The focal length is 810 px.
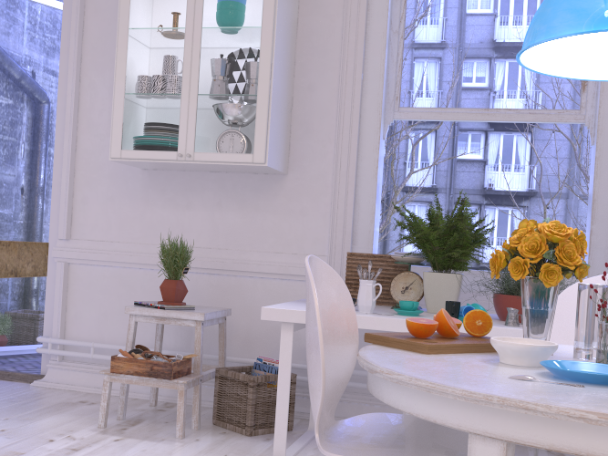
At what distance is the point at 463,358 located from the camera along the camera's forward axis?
1.85 m

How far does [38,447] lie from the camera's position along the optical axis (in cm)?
315

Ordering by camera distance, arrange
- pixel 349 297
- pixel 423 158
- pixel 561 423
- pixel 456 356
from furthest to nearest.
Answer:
pixel 423 158 → pixel 349 297 → pixel 456 356 → pixel 561 423

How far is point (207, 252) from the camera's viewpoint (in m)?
4.27

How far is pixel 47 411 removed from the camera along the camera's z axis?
3.79 meters

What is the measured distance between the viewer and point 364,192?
13.6ft

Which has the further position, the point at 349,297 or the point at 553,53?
the point at 553,53

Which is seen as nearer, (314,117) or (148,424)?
(148,424)

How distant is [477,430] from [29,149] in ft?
15.1

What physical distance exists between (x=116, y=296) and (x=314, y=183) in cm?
126

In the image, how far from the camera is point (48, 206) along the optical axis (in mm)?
5520

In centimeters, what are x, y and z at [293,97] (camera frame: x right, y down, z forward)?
(-6, -67, 420)

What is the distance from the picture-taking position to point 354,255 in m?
3.79

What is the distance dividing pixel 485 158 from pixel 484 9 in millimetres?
3212

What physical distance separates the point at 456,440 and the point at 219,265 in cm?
251

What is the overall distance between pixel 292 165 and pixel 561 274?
7.76 feet

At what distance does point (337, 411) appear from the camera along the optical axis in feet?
13.3

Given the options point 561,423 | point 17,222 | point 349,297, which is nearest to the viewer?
point 561,423

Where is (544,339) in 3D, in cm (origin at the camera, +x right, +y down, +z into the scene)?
(61, 28, 206)

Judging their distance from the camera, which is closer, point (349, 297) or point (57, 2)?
point (349, 297)

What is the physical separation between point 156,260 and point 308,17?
150cm

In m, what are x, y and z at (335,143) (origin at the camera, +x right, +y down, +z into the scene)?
(0.16, -0.43, 4.12)

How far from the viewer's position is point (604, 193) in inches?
153
